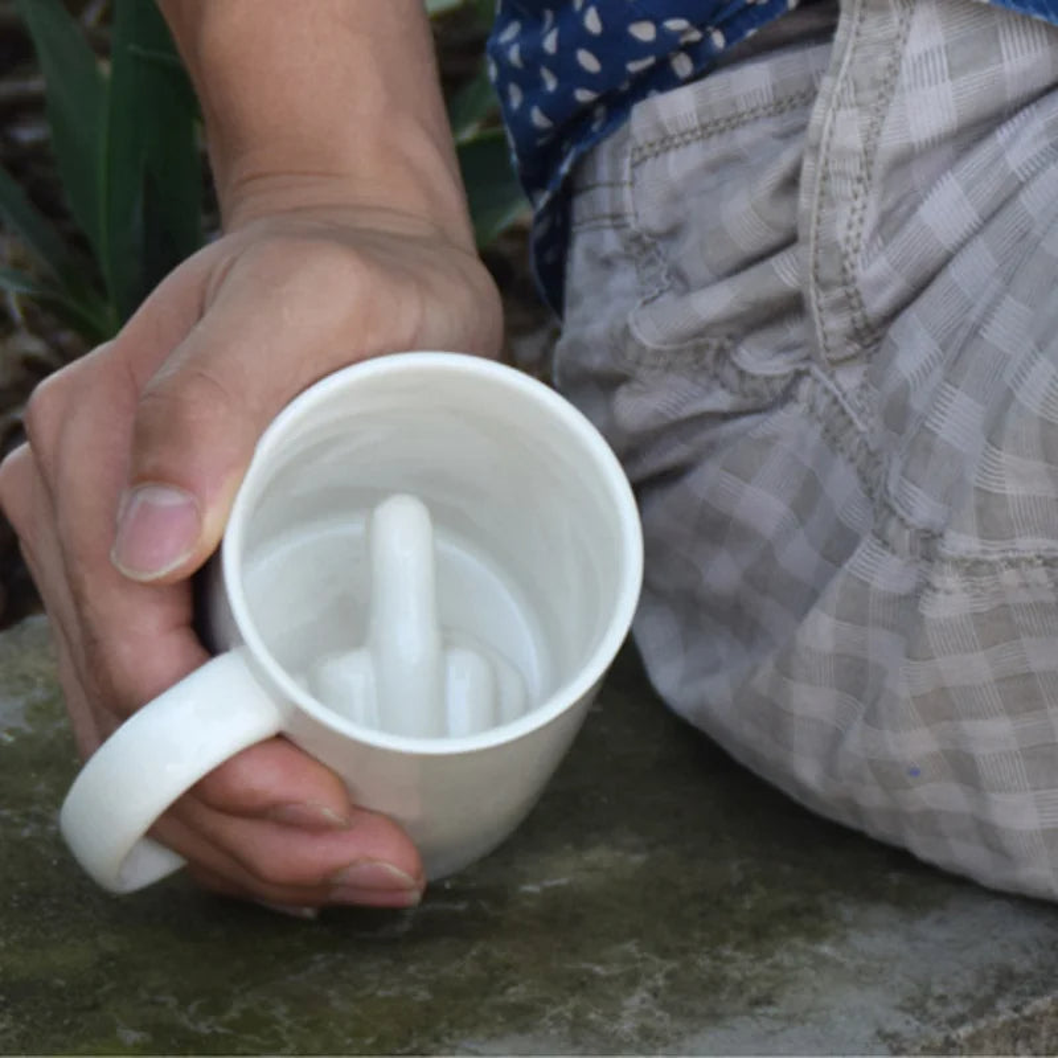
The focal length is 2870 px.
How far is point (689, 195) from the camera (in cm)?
66.4
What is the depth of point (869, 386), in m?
0.616
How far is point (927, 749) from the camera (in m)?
0.602
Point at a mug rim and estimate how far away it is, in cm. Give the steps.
Position in the image: (566, 688)
Edge pixels: (225, 537), (642, 573)
Size in pixels = √((642 - 225)² + (573 - 537)²) = 419 px
Physical size ≈ 7.9 cm
Depth = focal length · physical size / size in pixels = 2870 · 7.9 / 419 = 54.1 cm
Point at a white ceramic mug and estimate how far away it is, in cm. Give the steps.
Position in the image: (394, 611)
Edge pixels: (105, 885), (593, 429)
Size in pixels = √((593 - 105)² + (885 - 429)²) = 668 px
Physical size ≈ 13.3 cm
Depth = focal length · physical size / size in pixels = 2870 · 13.3 / 668 = 57.1 cm
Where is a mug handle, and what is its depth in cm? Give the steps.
Position in the image: (160, 769)
Edge pixels: (81, 864), (247, 652)
Size in pixels = √((247 - 81)² + (864 - 652)²) = 269 px
Physical size ≈ 5.0 cm
Depth = focal length · physical size / size in pixels = 2870 · 5.0 / 269 = 53.3 cm
